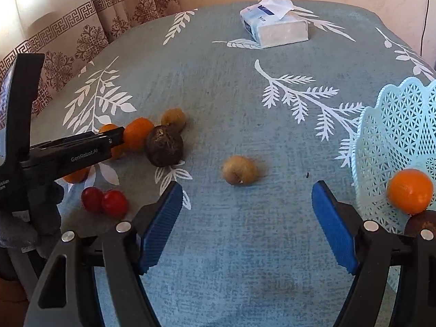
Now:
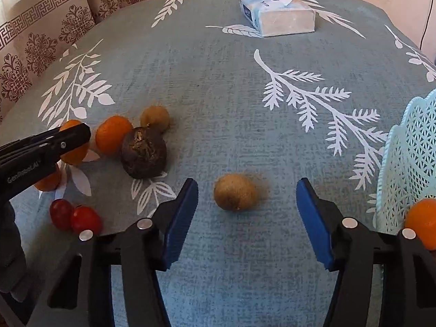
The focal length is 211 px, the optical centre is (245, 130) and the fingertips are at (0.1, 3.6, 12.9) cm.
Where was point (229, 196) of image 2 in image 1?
[236, 174]
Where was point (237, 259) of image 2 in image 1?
[241, 223]
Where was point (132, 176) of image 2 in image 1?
[155, 165]
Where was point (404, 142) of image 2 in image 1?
[380, 122]
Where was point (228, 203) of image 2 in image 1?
[234, 180]
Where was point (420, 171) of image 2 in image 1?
[401, 150]
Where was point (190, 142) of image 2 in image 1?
[203, 137]
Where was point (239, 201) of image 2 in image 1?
[243, 178]
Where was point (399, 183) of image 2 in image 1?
[378, 158]
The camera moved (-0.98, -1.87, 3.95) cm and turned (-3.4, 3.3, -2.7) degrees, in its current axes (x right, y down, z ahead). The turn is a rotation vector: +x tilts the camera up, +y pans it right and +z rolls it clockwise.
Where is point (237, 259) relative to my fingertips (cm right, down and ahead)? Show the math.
In image 1: (241, 223)
Lens distortion: too large to triangulate
Estimated depth ≈ 11.4 cm
Right of the camera ≈ -0.5 cm
Down from the camera ≈ 8.1 cm
From the fingertips = (right, down, depth) − fingertips = (-0.5, 8.1, 11.4) − (0.1, 3.6, 12.9) = (-0.6, 4.5, -1.5) cm
Is that point where the fingertips would close? no
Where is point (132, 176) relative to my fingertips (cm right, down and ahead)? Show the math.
In image 1: (155, 165)
Lens distortion: too large to triangulate
Estimated depth ≈ 14.7 cm
Right of the camera ≈ -8.9 cm
Down from the camera ≈ 3.6 cm
From the fingertips = (right, down, depth) − fingertips = (-8.9, 3.6, 14.7) − (0.1, 3.6, 12.9) = (-9.0, 0.0, 1.8) cm
Is that point where the fingertips would close? no
